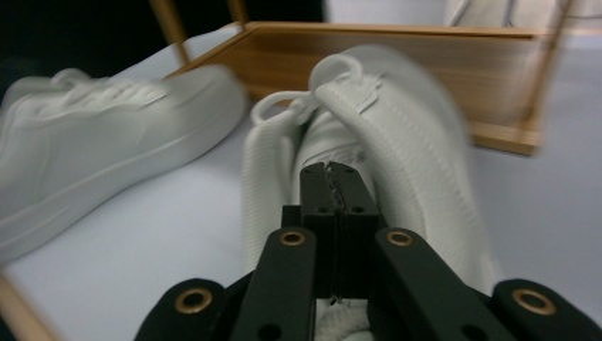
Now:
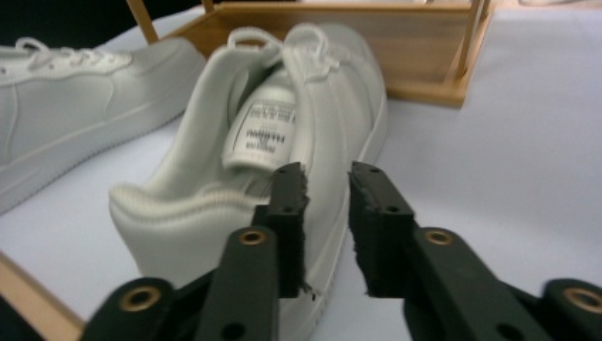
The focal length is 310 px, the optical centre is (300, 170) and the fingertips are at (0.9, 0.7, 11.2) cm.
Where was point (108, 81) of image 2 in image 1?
[143, 115]
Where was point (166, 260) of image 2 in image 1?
out of view
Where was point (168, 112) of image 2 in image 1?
[203, 145]
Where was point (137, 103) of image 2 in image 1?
[171, 136]
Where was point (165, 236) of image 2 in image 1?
out of view
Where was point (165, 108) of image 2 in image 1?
[199, 141]
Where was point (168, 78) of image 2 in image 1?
[204, 110]
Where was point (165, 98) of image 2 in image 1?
[200, 131]
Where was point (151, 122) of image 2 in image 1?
[184, 156]
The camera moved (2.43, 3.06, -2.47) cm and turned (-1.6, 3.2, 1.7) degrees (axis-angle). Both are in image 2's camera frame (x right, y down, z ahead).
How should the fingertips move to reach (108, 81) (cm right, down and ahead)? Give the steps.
Same point in image 1: (143, 115)
Lens distortion: small
With the camera's turn undone = (143, 115) rotated by (1.6, -3.2, -1.7) degrees = (118, 109)
Parallax in y = 109 - 81 = 28 px
Pixels from centre = 109 - 170 = -61 px
Depth = (focal length * move down - pixels from centre * move ahead) / parallax = (310 * 3.06 - (-61) * (-2.47)) / 28 = (948.6 - 150.67) / 28 = 797.93 / 28 = 28.5 cm
Right of the camera = (x - centre x) * depth / focal length = (108 - 300) * 28.5 / 310 = -17.7 cm
Down from the camera = (y - centre y) * depth / focal length = (81 - 170) * 28.5 / 310 = -8.2 cm
From the fingertips = (right, down, depth) - fingertips = (-17.7, -8.2, 28.5) - (0.9, 0.7, 11.2) = (-18.6, -8.9, 17.3) cm
Is that point where the fingertips would close? no
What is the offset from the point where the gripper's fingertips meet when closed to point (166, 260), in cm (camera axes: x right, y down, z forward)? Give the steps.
Same point in image 1: out of view, so can't triangulate
Depth ~ 10.9 cm
Right of the camera = (x - centre x) * depth / focal length = (166 - 300) * 10.9 / 310 = -4.7 cm
Down from the camera = (y - centre y) * depth / focal length = (260 - 170) * 10.9 / 310 = 3.2 cm
From the fingertips = (right, down, depth) - fingertips = (-4.7, 3.2, 10.9) - (0.9, 0.7, 11.2) = (-5.6, 2.5, -0.3) cm
Is that point where the fingertips would close? no
